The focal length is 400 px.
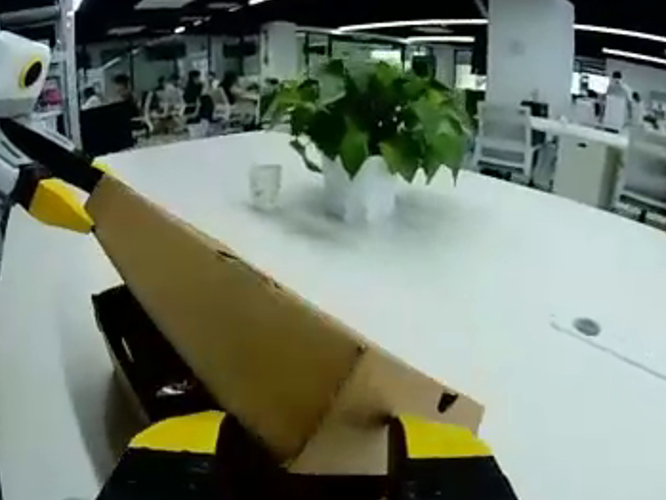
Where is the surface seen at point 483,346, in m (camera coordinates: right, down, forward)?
(0.165, 0.106, 0.412)

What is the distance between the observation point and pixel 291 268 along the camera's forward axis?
576 millimetres

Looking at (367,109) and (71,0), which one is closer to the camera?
(367,109)

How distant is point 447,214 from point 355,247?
0.258m

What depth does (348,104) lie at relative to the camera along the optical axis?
0.611 meters

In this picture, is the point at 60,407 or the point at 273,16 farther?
the point at 273,16

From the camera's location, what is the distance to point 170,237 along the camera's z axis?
159mm

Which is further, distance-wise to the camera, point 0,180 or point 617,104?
point 617,104

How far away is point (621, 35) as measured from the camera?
4508 mm

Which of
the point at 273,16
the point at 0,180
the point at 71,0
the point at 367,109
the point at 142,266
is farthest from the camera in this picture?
the point at 273,16

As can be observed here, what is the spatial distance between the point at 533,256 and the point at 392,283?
0.270 meters

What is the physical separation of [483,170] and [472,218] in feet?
8.975

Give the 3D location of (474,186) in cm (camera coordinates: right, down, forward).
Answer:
(37.5, -16.5, 101.5)

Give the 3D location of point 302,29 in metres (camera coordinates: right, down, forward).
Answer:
(-0.424, -3.323, 5.437)

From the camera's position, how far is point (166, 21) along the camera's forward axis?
200.91 inches

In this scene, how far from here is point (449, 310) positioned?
1.579 feet

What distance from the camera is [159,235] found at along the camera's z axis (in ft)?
0.543

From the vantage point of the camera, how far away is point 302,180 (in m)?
1.020

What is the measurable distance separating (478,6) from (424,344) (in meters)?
6.038

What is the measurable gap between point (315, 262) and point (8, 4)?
3155 millimetres

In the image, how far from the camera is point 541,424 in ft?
0.992

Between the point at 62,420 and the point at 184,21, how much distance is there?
6470 millimetres

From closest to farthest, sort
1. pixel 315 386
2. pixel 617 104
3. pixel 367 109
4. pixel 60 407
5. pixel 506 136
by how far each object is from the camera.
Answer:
pixel 315 386 < pixel 60 407 < pixel 367 109 < pixel 506 136 < pixel 617 104
